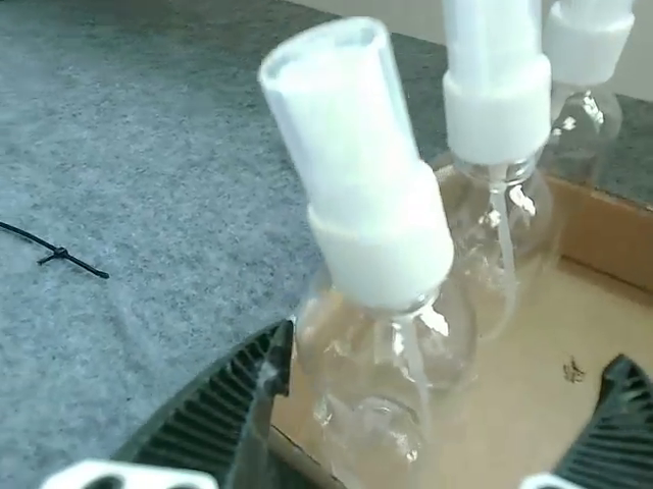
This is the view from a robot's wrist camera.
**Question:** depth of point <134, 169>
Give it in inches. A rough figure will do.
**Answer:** 11 in.

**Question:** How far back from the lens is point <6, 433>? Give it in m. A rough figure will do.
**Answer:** 0.18 m.

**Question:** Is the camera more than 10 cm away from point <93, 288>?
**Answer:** Yes.

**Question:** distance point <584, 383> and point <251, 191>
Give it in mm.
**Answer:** 188 mm.

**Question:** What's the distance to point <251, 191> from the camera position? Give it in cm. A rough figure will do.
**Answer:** 26 cm.

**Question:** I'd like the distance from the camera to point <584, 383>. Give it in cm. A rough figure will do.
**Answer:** 18 cm.

